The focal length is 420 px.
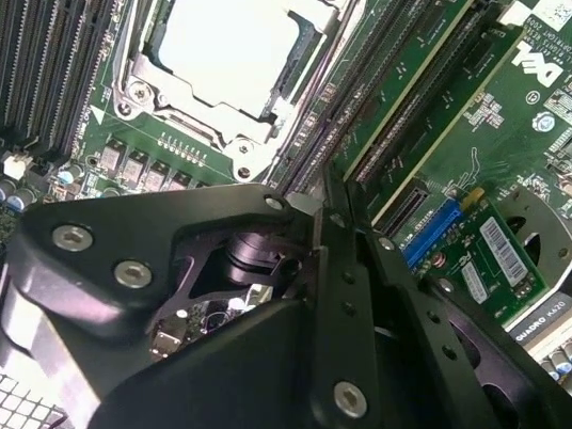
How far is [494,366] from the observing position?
0.101 metres

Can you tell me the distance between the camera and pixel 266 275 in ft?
0.393

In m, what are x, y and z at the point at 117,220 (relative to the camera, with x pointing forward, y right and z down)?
(0.083, -0.033, 0.001)

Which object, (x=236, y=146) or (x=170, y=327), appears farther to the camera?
(x=170, y=327)

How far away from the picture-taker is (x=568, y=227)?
127 mm

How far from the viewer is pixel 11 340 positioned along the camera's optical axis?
76 mm

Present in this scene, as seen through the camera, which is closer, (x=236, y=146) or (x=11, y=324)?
(x=11, y=324)

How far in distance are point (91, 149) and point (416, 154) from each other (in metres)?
0.140

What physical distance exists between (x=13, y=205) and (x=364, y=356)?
0.634 ft

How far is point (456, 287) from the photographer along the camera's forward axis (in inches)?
4.77

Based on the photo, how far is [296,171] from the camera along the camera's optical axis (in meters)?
0.184

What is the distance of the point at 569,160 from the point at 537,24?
0.058 m

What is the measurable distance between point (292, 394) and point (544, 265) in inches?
3.83

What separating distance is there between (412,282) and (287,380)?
0.057 m

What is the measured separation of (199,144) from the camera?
0.184 meters

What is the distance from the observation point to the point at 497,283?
0.136m

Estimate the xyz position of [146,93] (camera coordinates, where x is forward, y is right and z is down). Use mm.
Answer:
(169, -55, -48)

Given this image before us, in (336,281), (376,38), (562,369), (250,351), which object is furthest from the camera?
(562,369)

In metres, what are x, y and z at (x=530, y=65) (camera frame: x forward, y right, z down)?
(0.152, 0.091, -0.056)

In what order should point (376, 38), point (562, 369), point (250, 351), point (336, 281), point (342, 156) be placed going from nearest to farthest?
point (250, 351)
point (336, 281)
point (376, 38)
point (342, 156)
point (562, 369)

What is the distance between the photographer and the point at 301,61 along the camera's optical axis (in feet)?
0.514

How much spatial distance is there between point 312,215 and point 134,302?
73 mm

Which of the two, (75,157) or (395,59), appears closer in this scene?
(395,59)
